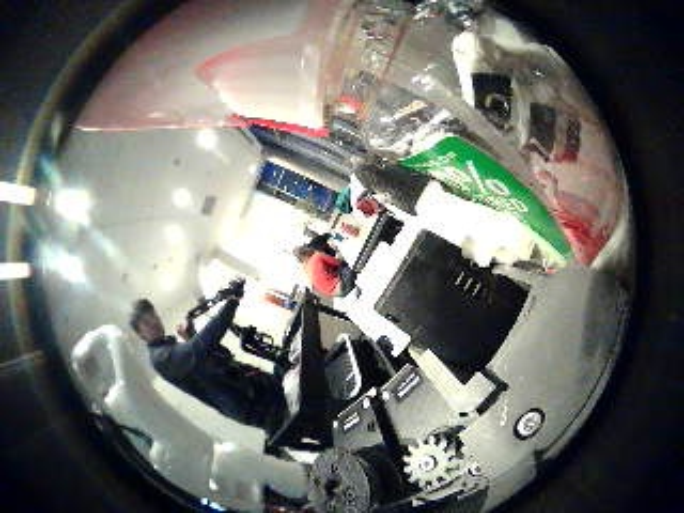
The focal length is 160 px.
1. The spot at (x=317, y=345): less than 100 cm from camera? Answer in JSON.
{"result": true}
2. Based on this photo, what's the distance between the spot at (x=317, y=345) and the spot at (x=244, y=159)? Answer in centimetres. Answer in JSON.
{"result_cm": 547.8}
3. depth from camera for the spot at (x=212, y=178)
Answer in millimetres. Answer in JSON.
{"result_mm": 3137}
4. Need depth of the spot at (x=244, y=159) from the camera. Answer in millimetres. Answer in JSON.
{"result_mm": 3981}
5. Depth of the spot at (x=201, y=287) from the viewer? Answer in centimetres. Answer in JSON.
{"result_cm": 375.6}
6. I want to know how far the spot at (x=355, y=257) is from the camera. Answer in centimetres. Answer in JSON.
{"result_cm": 115.1}
